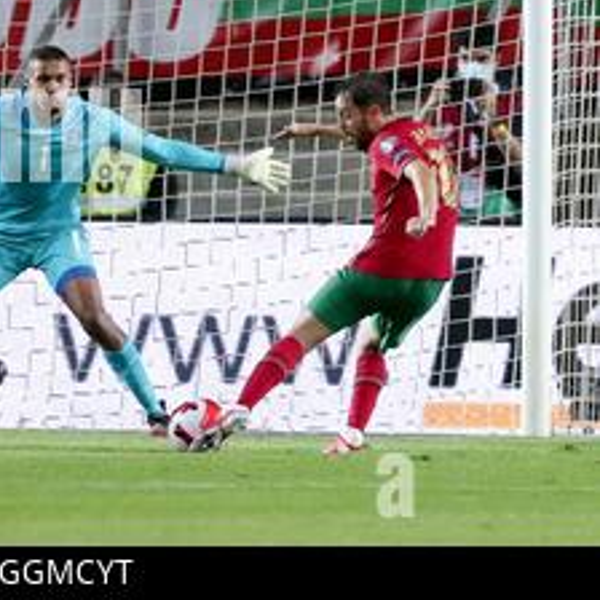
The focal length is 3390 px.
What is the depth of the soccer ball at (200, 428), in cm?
1453.9
